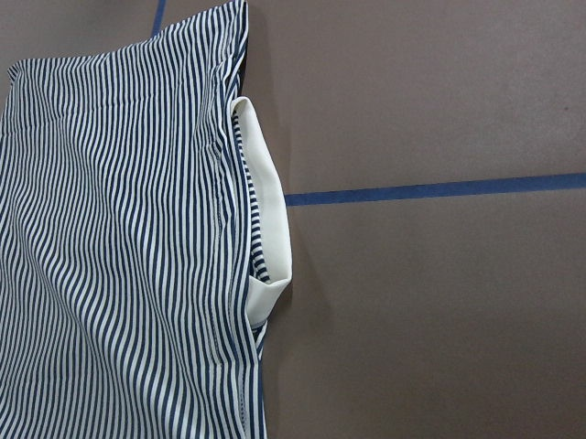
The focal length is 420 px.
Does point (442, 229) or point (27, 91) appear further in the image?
point (27, 91)

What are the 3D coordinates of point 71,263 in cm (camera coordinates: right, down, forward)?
(-19.7, 4.1, 37.5)

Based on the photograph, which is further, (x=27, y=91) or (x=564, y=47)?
(x=27, y=91)

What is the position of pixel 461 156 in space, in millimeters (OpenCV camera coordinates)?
(116, -42, 292)

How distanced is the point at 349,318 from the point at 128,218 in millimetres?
209

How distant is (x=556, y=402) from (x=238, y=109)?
0.980 ft

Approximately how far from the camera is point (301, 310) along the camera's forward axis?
29.6cm

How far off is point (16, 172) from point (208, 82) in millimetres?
241

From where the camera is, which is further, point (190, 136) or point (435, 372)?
point (190, 136)

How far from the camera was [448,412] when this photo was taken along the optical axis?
0.244 metres

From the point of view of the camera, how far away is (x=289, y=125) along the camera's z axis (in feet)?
1.161

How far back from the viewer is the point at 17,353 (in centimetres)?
36.2

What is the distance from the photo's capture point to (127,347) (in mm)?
323

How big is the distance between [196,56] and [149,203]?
14.9 centimetres

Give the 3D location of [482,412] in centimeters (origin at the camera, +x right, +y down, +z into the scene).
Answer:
(10.6, 11.0, 23.8)

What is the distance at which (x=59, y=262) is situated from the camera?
376 mm

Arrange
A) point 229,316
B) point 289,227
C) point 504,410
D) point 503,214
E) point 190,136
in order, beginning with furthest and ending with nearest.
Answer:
1. point 190,136
2. point 289,227
3. point 229,316
4. point 503,214
5. point 504,410

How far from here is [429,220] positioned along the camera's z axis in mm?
285

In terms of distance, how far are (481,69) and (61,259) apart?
380 mm

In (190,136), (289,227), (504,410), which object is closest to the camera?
(504,410)

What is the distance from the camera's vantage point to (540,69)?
0.295 m

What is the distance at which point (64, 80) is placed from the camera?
0.460 metres

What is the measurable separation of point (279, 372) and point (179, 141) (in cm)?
21.8
